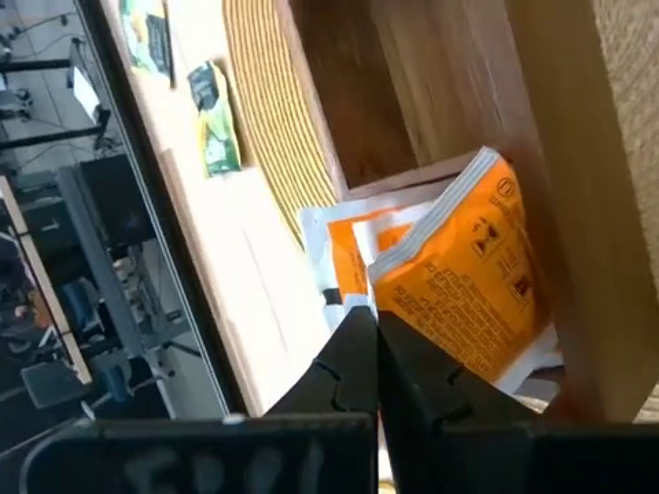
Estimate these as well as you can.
The bright orange tea sachet located at (461, 275) from the point at (430, 137), distance? Reply in plain English.
A straight line from the bright orange tea sachet located at (461, 275) to the point at (430, 137) would be 3.2 inches long.
I'm wondering how far the point at (632, 303) is from the point at (22, 308). Reply in plain English.
Between the point at (22, 308) and the point at (632, 303), the distance is 142.1 inches.
what is distance of the bright orange tea sachet located at (461, 275) to the camera
Reply in plain English.
The z-distance from the camera to the bright orange tea sachet located at (461, 275) is 4.4 inches.
Work out how far the point at (510, 191) is from the camera's viewpoint. Reply in plain English.
Seen from the camera, the point at (510, 191) lies at a depth of 4.4 inches.
How far back from the lens is the point at (430, 137)? Reply in plain English.
Seen from the camera, the point at (430, 137) lies at a depth of 6.8 inches.
the point at (632, 303) further than 7 inches from cam
(Y/N)
N.
